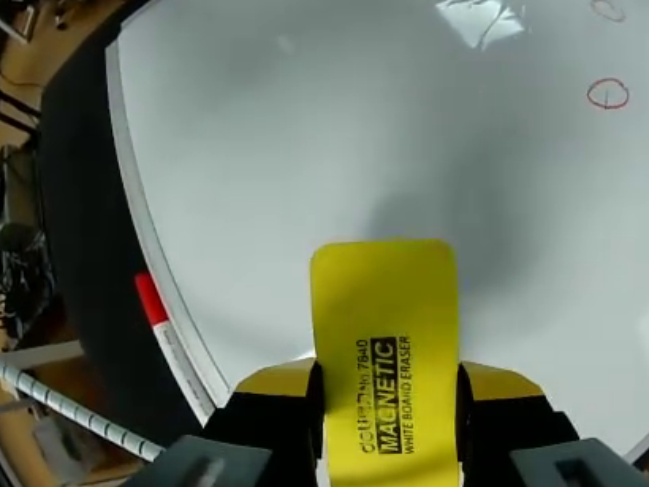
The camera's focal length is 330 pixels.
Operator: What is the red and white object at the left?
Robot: A marker pen
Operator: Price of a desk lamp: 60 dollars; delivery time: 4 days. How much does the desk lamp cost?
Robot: The desk lamp costs 60 dollars.
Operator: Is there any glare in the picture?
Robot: Yes, there is a bright reflection on the white surface near the top.
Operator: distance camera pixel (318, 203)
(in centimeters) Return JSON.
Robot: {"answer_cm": 19.5}
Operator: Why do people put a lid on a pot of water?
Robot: A lid traps heat so the water boils faster.
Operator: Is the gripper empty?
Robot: No, it is holding something yellow.
